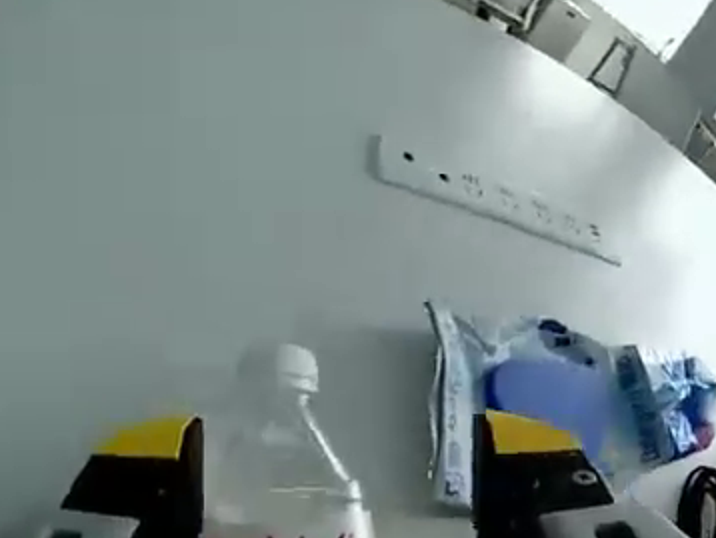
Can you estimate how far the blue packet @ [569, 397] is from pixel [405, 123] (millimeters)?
261 mm.

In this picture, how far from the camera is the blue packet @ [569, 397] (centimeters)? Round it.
24 cm.

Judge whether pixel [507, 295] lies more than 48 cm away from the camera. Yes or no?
No.

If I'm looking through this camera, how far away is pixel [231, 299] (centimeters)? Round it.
21 cm.

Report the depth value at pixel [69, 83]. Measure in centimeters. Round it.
24 cm.

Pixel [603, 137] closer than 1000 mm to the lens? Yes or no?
Yes.

